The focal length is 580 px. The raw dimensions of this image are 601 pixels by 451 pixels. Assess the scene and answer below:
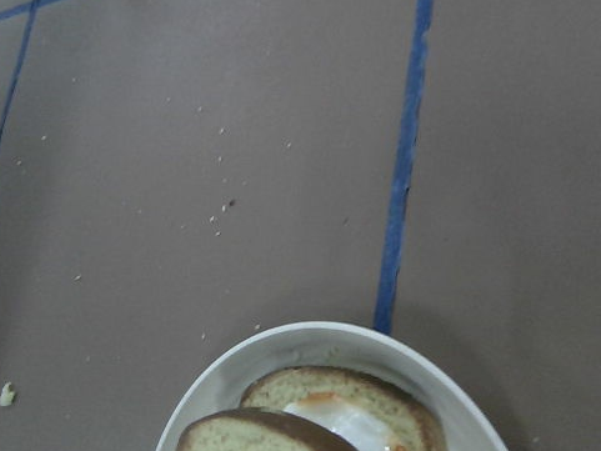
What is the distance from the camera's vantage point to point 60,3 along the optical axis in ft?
1.717

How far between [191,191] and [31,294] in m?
0.168

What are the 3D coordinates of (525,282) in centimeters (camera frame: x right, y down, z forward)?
(9.6, 2.4, 24.2)

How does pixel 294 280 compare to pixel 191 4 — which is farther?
pixel 191 4

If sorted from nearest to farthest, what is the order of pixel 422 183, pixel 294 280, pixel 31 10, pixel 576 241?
1. pixel 576 241
2. pixel 422 183
3. pixel 294 280
4. pixel 31 10

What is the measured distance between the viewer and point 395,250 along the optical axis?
28.0 cm

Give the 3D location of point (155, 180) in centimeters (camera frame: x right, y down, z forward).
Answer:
(-9.7, -3.0, 39.3)

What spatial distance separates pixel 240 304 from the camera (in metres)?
0.327

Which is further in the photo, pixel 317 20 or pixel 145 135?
pixel 145 135

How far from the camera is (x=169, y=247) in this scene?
370 millimetres

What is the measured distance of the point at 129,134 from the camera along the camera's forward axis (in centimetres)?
42.1

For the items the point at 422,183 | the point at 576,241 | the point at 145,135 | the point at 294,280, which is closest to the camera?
the point at 576,241

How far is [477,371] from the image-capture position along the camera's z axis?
0.245 metres

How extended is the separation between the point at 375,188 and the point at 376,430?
121 mm

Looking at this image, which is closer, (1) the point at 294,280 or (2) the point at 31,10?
(1) the point at 294,280

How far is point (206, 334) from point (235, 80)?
16.0 centimetres

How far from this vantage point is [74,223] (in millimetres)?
433

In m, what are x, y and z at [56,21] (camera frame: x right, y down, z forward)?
(-0.216, -0.181, 0.520)

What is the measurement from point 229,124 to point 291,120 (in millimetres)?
49

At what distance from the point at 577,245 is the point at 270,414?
141 millimetres

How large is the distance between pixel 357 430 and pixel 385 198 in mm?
115

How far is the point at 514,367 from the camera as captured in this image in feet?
0.777

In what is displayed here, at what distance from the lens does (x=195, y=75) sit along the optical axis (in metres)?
0.395
